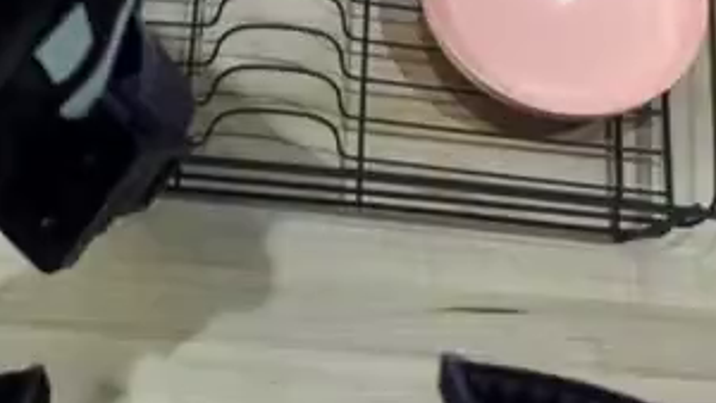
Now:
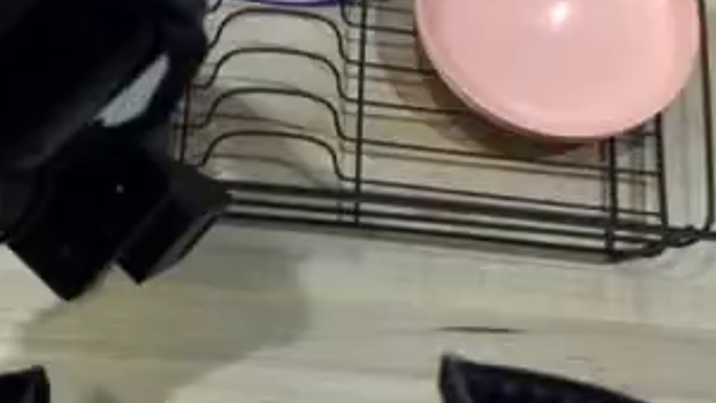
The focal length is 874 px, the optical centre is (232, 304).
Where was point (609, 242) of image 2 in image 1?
[614, 221]
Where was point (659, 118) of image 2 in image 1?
[667, 95]
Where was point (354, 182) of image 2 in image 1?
[356, 161]
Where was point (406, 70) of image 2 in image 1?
[410, 47]
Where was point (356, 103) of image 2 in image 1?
[359, 81]
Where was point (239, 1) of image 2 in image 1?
out of view
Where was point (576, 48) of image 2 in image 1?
[583, 25]
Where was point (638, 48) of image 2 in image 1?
[646, 25]
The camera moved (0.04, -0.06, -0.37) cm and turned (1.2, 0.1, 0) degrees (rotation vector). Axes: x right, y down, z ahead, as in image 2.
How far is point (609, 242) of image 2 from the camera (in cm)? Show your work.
In image 1: (614, 221)
Lens distortion: small
Without the rotation = (614, 221) rotated by (-1.2, -0.1, 0) degrees = (612, 239)
Shift in x = 612 − 609 = 3 px, too small to triangulate
Depth by eye ≈ 54.0 cm
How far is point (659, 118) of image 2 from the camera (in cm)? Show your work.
In image 1: (667, 95)
Lens distortion: small
Without the rotation = (667, 95) rotated by (-1.2, -0.1, 0) degrees = (663, 114)
Shift in x = 663 − 659 = 4 px, too small to triangulate
Depth by eye ≈ 56.6 cm
